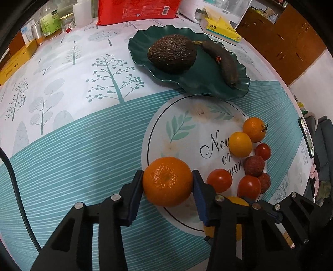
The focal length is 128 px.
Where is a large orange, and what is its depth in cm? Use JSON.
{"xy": [168, 180], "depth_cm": 9.9}
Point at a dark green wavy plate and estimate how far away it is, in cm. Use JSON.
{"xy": [200, 82], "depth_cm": 18.5}
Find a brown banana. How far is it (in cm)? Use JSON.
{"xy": [223, 62], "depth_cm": 19.3}
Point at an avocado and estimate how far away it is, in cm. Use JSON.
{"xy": [172, 53], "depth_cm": 13.6}
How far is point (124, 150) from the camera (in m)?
0.134
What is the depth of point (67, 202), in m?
0.099
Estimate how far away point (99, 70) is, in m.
0.165
